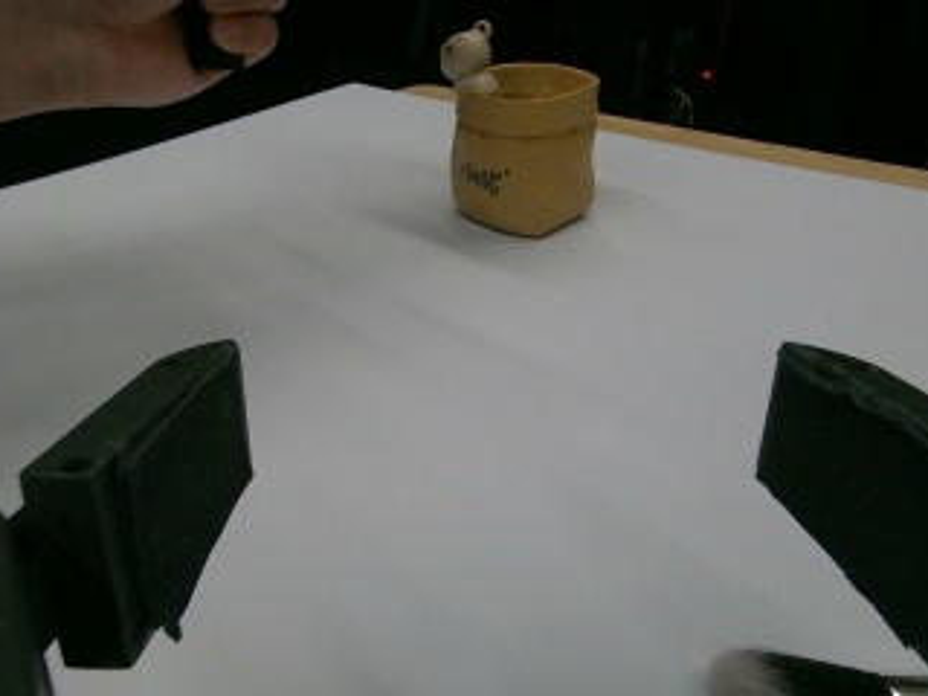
A grasp on the pot requires a jaw opening of about 0.077 meters.
Judging by eye, the pot is 0.325 meters from the camera.
